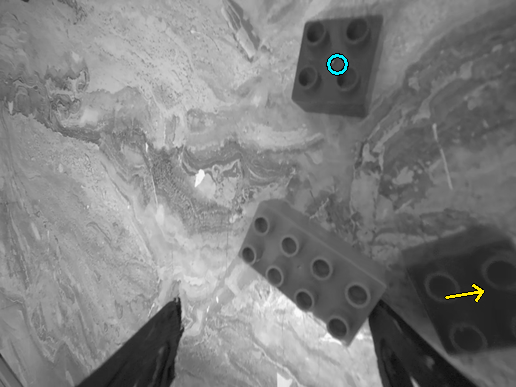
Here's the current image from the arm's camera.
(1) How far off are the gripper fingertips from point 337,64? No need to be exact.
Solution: 102mm
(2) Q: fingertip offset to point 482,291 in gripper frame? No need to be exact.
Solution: 67mm right; 29mm up; 12mm back
